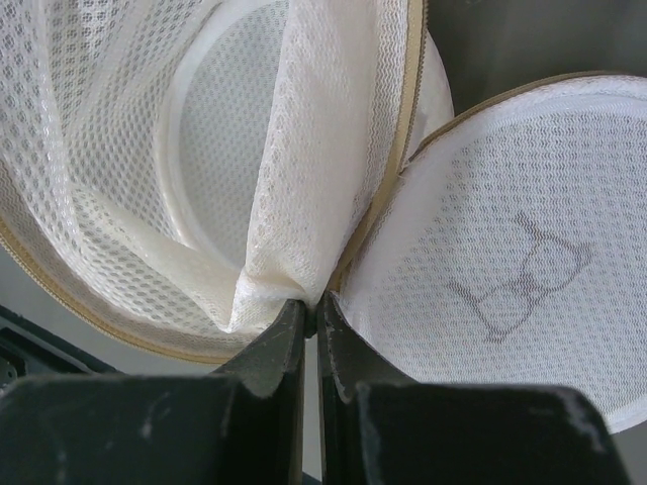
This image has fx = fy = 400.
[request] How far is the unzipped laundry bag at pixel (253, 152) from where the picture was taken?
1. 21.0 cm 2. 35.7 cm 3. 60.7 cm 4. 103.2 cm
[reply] 1.
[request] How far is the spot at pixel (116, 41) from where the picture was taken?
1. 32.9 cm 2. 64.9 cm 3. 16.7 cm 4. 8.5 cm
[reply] 3.
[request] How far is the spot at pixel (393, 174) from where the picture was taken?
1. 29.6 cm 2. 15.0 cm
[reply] 2.
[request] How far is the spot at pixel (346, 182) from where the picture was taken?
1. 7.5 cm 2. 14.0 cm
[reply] 2.
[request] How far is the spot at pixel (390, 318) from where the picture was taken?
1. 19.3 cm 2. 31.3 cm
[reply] 1.
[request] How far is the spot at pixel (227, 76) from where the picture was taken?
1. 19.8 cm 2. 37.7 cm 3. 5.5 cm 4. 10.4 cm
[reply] 1.
